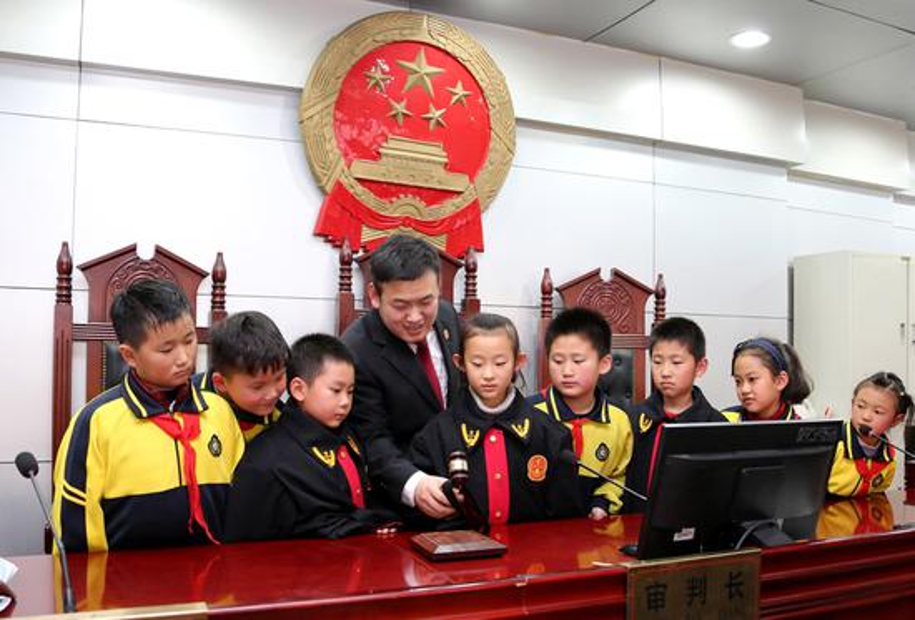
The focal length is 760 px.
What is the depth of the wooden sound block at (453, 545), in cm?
141.1
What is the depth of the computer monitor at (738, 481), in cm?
140.8
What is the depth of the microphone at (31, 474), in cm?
122.1
